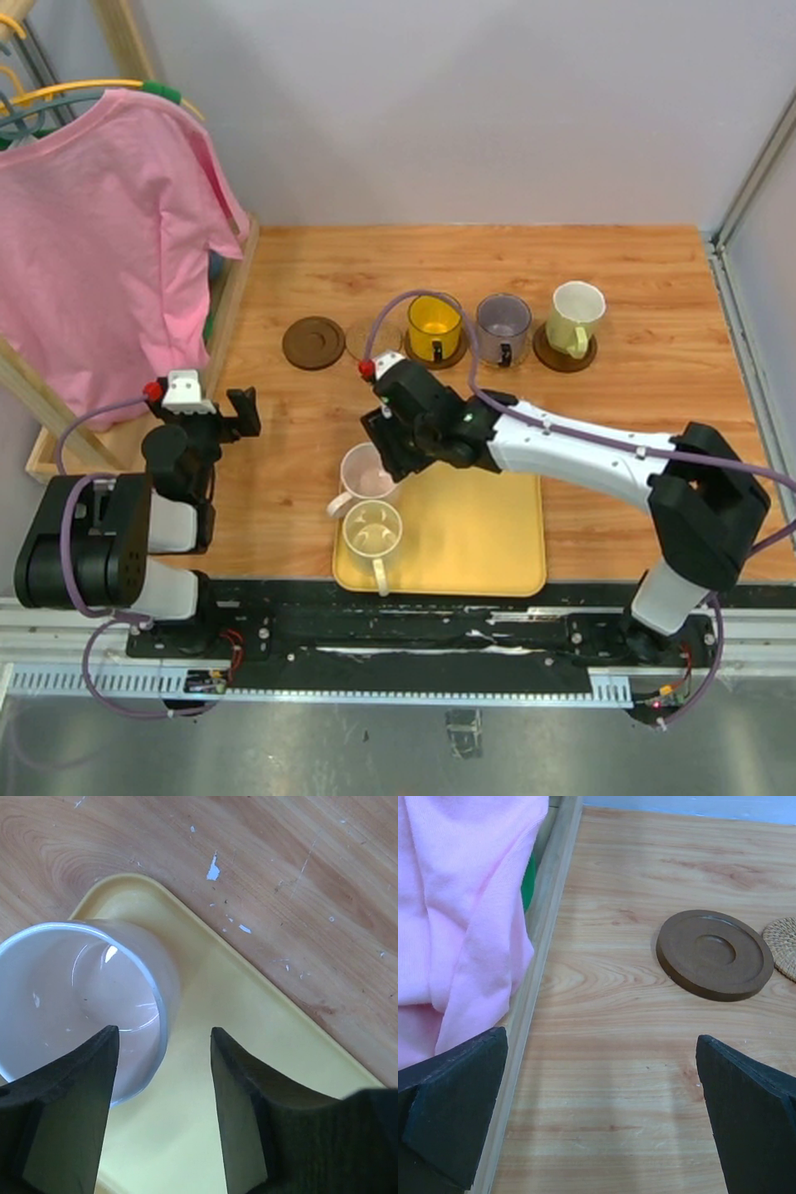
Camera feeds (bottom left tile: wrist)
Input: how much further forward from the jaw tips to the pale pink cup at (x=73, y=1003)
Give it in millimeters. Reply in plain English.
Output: Close to 55 mm.
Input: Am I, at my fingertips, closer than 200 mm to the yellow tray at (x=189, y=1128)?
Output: yes
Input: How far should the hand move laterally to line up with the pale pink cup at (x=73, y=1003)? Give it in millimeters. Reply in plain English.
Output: For the pale pink cup at (x=73, y=1003): 65 mm to the left.
